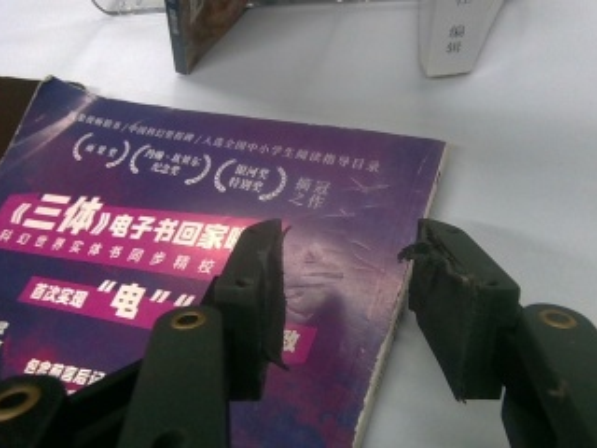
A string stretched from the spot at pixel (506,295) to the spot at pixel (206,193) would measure 10.4 centimetres.
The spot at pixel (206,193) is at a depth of 14.3 centimetres.
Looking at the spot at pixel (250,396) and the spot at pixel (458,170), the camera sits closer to the spot at pixel (250,396).
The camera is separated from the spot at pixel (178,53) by 18.7 centimetres.
